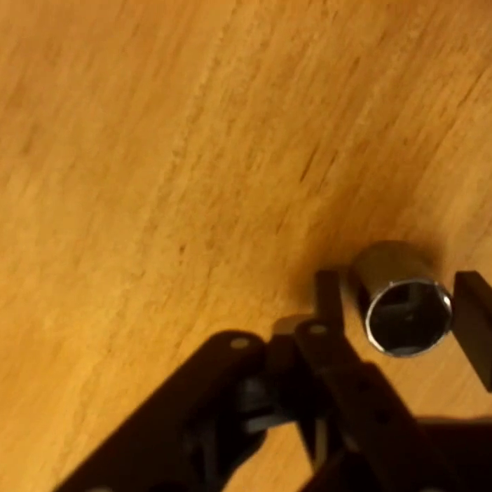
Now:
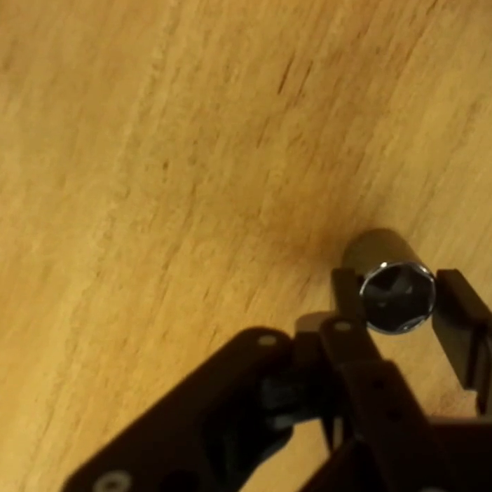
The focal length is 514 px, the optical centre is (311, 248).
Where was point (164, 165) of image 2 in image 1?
[181, 249]
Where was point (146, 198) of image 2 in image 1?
[161, 279]
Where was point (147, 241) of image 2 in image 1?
[160, 320]
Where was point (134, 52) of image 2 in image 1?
[155, 140]
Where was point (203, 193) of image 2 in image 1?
[219, 276]
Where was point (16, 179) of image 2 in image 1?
[31, 259]
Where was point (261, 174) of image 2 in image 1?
[279, 258]
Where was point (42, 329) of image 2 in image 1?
[51, 401]
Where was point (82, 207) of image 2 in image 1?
[96, 287]
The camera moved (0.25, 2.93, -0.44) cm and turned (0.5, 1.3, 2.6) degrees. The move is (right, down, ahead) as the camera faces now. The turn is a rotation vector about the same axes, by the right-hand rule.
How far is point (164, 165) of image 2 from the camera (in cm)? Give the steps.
Match in image 1: (181, 249)
Lens distortion: small
Corrected for the turn = (181, 249) rotated by (-0.5, -1.3, -2.6) degrees = (169, 260)
Parallax in y = 260 − 165 = 95 px
Pixels from centre = 260 − 248 = 12 px
Depth = (focal length × move down − pixels from centre × move ahead) ÷ parallax = (514 × 2.93 − 12 × (-0.44)) ÷ 95 = (1506.02 − (-5.28)) ÷ 95 = 1511.3 ÷ 95 = 15.9 cm
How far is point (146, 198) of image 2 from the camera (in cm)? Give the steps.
Match in image 1: (161, 279)
Lens distortion: small
Corrected for the turn = (161, 279) rotated by (-0.5, -1.3, -2.6) degrees = (150, 291)
Parallax in y = 291 − 198 = 93 px
Pixels from centre = 291 − 248 = 43 px
Depth = (focal length × move down − pixels from centre × move ahead) ÷ parallax = (514 × 2.93 − 43 × (-0.44)) ÷ 93 = (1506.02 − (-18.92)) ÷ 93 = 1524.94 ÷ 93 = 16.4 cm
